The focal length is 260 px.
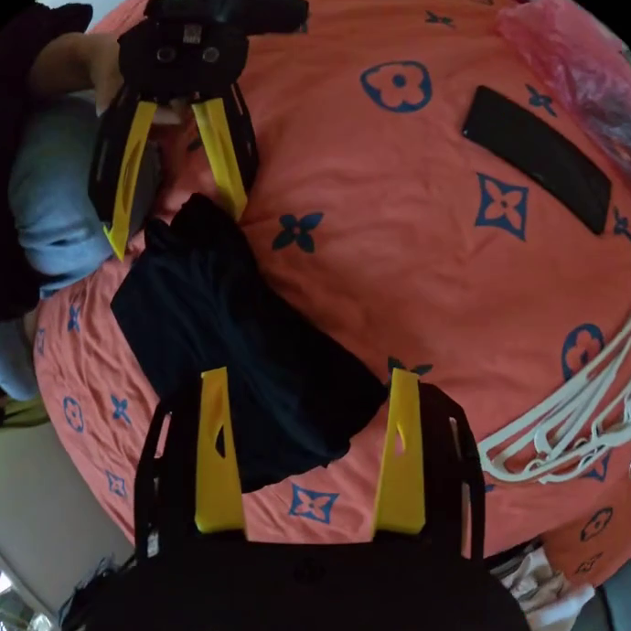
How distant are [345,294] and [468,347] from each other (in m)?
0.126

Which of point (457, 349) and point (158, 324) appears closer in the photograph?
point (457, 349)

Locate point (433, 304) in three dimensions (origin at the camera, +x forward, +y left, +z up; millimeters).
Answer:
(222, -106, 13)

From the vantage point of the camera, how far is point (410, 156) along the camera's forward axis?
0.215 meters

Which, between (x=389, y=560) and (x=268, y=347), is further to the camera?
(x=268, y=347)

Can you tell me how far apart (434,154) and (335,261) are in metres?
0.146

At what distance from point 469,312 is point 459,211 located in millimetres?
93

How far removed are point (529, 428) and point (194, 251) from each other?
38.3cm

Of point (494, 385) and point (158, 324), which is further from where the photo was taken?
point (158, 324)

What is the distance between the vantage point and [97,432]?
322 mm

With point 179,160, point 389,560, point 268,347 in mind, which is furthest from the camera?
point 179,160

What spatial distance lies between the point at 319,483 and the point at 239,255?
0.263 m

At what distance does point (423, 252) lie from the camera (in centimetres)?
22.1

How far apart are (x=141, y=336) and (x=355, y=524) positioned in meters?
0.368

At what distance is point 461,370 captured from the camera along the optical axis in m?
0.219

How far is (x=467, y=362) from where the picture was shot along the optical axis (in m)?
0.218

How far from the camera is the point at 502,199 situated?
202mm

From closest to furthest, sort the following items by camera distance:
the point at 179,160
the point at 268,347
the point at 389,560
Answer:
the point at 389,560 < the point at 268,347 < the point at 179,160

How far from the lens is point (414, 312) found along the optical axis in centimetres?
22.5

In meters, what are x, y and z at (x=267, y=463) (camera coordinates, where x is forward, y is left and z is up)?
(0.247, 0.053, -0.160)

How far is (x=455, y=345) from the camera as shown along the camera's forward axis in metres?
0.219

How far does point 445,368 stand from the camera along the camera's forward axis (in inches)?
8.76

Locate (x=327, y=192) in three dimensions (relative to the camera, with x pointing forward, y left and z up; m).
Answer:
(0.230, -0.012, 0.115)
